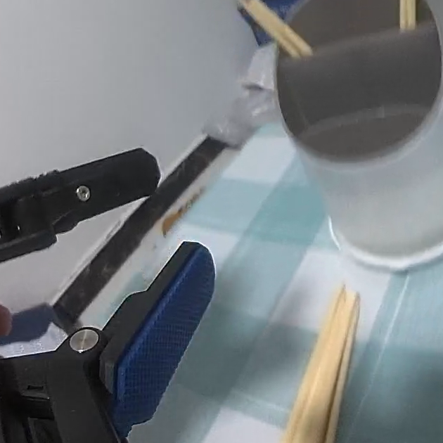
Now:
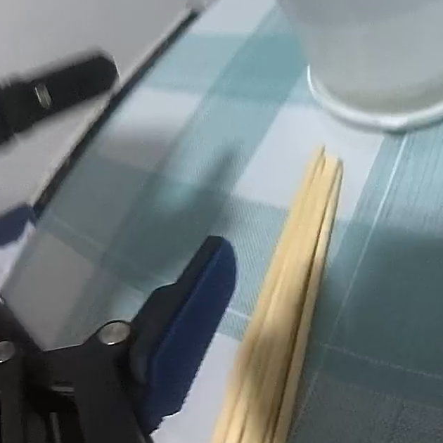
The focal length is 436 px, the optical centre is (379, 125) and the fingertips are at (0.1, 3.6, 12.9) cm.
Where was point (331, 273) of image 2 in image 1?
[353, 380]
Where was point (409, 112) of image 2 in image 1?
[411, 256]
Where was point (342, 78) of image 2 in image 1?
[358, 232]
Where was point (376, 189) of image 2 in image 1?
[386, 317]
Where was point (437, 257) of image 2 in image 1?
[433, 366]
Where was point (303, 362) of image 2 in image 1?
out of view
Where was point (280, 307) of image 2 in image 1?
[314, 405]
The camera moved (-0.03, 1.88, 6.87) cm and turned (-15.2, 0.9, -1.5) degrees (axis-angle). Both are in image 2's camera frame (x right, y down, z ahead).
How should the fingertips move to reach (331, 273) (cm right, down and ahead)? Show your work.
In image 1: (353, 380)
Lens distortion: too large to triangulate
Depth ≈ 18.8 cm
Right of the camera ≈ -2.2 cm
Down from the camera ≈ 6.7 cm
Offset = (right, down, depth) - fingertips = (-2.2, 6.7, 18.8) - (0.1, 3.6, 12.9) = (-2.3, 3.1, 5.9) cm
Would the fingertips close on that exact spot? no
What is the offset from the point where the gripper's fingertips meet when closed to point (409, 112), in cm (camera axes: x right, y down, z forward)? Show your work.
In image 1: (411, 256)
Lens distortion: too large to triangulate
Depth ≈ 22.8 cm
Right of the camera = (x - centre x) × depth / focal length = (409 - 379) × 22.8 / 436 = 1.6 cm
Down from the camera = (y - centre y) × depth / focal length = (112 - 125) × 22.8 / 436 = -0.7 cm
Offset = (right, down, depth) - fingertips = (1.6, -0.7, 22.8) - (0.1, 3.6, 12.9) = (1.5, -4.3, 9.9) cm
Would the fingertips close on that exact spot? no
